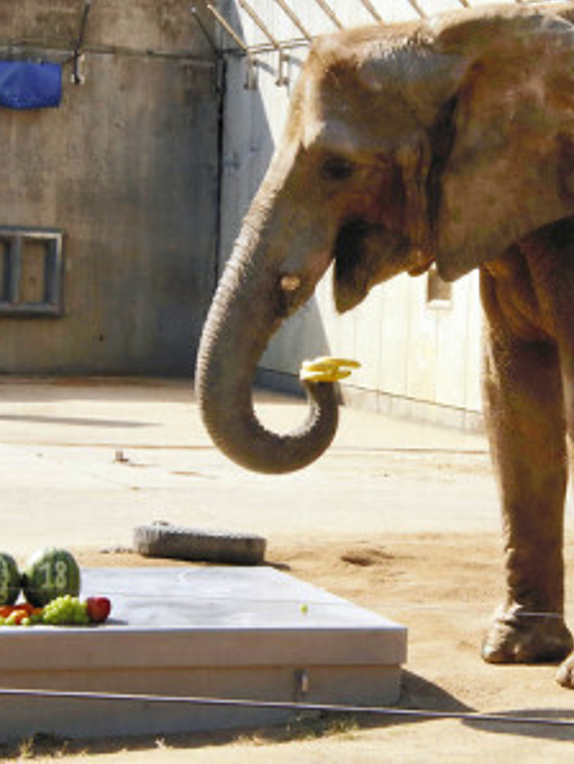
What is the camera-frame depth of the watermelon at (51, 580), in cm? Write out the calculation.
Edge pixels: (21, 578), (81, 578)
Actual span parallel to the image plane ≈ 20.7 cm
Apparent span = 81 − 21 = 60 px
Focal length ≈ 2140 px
Depth = focal length × actual span / apparent span = 2140 × 20.7 / 60 = 738.3 cm
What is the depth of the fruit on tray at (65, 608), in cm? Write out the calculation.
Edge pixels: (41, 611), (87, 611)
Actual span parallel to the image plane ≈ 15.1 cm
Apparent span = 87 − 41 = 46 px
Depth = focal length × actual span / apparent span = 2140 × 15.1 / 46 = 702.5 cm
